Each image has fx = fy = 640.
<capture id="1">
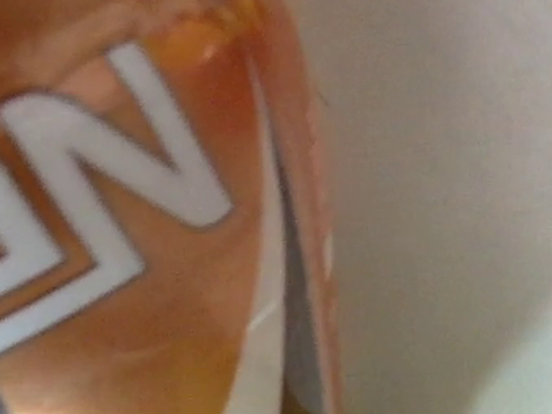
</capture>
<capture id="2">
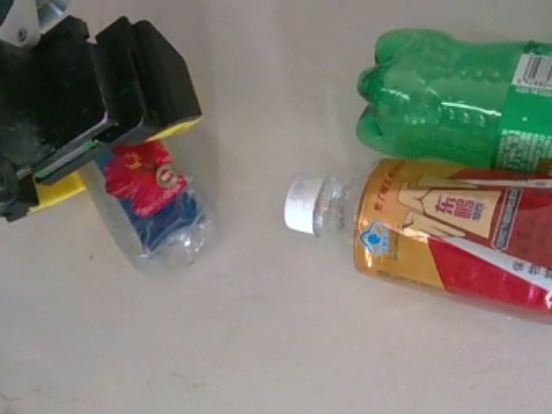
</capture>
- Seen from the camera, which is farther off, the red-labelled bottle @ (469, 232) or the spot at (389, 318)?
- The spot at (389, 318).
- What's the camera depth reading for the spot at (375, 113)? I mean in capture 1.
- 8.3 centimetres.
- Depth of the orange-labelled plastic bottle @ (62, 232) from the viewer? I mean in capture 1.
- 4.9 centimetres.
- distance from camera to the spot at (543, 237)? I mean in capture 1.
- 8.5 centimetres.
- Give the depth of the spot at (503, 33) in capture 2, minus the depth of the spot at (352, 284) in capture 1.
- 27.3 centimetres.
